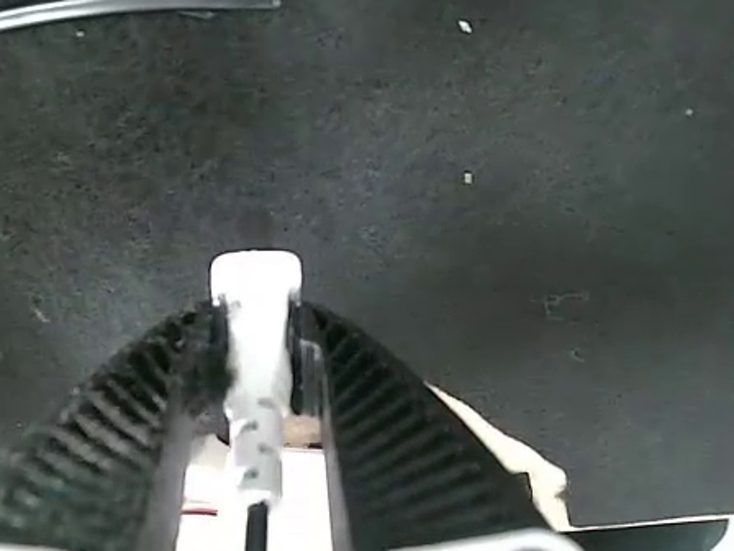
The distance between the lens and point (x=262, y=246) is 8 in.
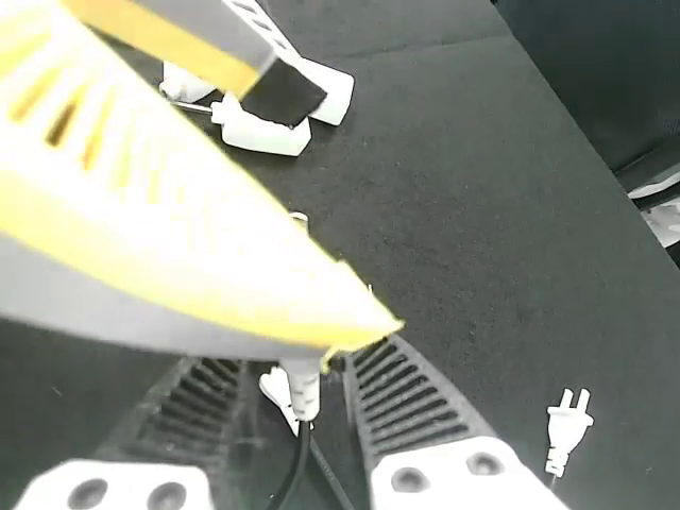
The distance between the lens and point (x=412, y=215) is 13 in.
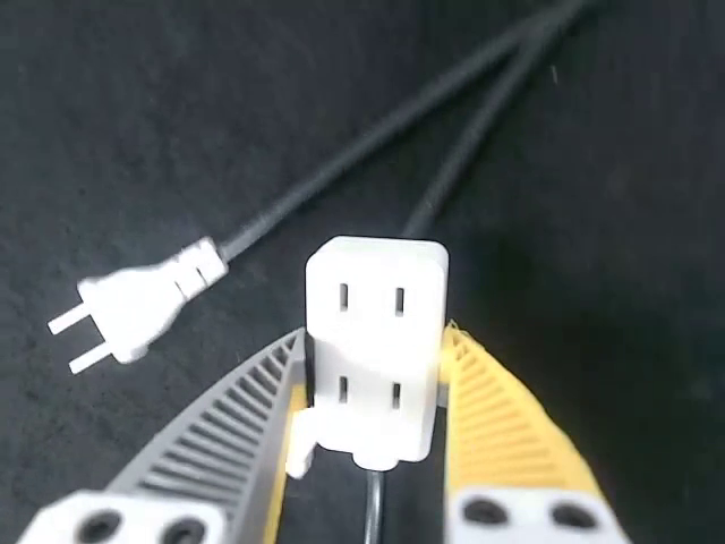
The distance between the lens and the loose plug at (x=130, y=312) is 6 in.
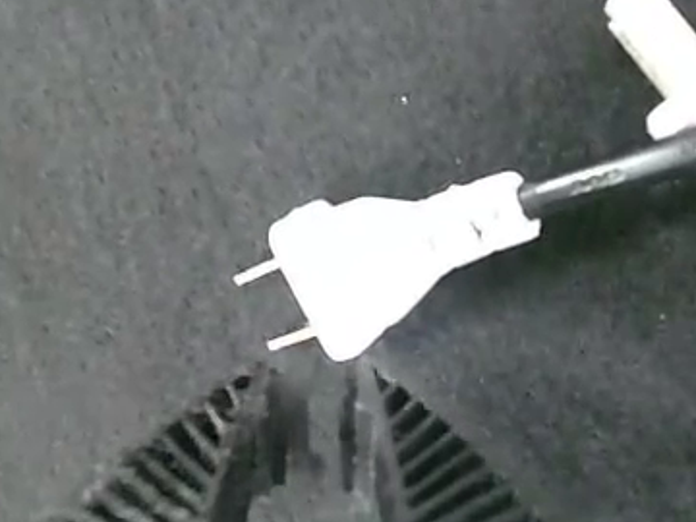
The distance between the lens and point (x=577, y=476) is 6 in.
